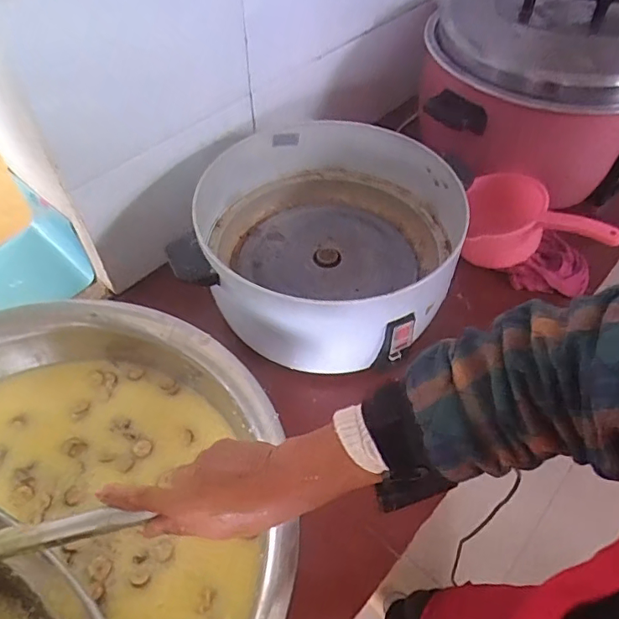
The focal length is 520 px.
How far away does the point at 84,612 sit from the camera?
0.47 m

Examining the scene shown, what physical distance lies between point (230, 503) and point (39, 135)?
1.925 feet

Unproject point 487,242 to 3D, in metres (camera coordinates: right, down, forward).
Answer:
(0.306, -0.114, 0.897)

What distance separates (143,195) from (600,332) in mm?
775

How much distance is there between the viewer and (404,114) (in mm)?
1153

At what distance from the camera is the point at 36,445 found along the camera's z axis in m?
0.67

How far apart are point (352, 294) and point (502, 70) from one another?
43.1cm

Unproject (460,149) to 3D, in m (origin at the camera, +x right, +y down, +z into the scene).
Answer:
(0.287, -0.303, 0.990)

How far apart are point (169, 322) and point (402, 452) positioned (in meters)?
0.42

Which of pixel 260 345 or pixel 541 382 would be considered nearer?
pixel 541 382

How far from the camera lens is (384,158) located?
3.070ft

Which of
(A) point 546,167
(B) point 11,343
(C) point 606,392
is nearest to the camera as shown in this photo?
(C) point 606,392

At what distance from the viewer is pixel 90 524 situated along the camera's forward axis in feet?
1.38

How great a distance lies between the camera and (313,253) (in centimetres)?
89.9

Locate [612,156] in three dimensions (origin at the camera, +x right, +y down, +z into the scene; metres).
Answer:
(0.535, -0.270, 0.922)

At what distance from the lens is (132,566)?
588mm

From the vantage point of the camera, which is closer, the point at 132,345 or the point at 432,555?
the point at 132,345

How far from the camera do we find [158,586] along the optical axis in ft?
1.87

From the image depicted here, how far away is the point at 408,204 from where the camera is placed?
3.118 feet

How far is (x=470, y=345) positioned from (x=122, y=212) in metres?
0.68

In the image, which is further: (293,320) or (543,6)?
(543,6)

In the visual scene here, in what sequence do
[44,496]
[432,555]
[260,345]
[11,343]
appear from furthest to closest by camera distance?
1. [432,555]
2. [260,345]
3. [11,343]
4. [44,496]

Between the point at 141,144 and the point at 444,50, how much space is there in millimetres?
598
